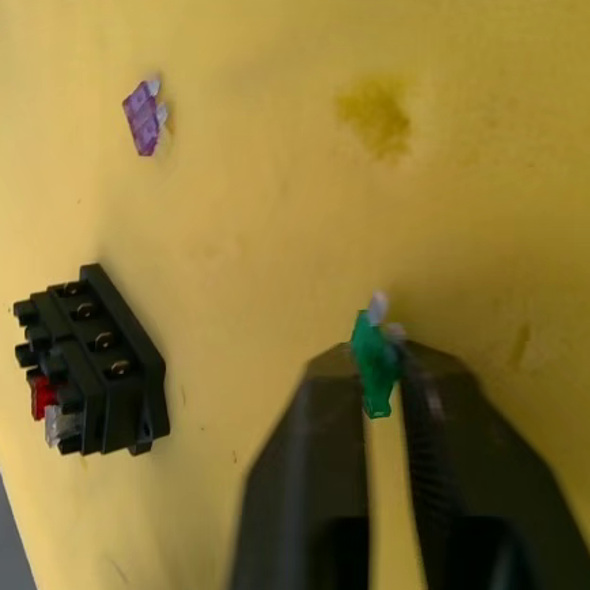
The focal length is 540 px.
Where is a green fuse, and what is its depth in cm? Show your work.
Location: (371, 360)
Opposite edges: (377, 292), (377, 418)
Size in pixels = 418 − 292 = 126 px
True size ≈ 2.4 cm
Depth = focal length × true size / size in pixels = 540 × 2.4 / 126 = 10.3 cm
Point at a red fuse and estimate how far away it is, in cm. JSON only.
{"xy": [42, 397], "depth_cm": 20.0}
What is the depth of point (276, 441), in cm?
7.2
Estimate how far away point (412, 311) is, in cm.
9.8
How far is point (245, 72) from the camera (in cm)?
12.2
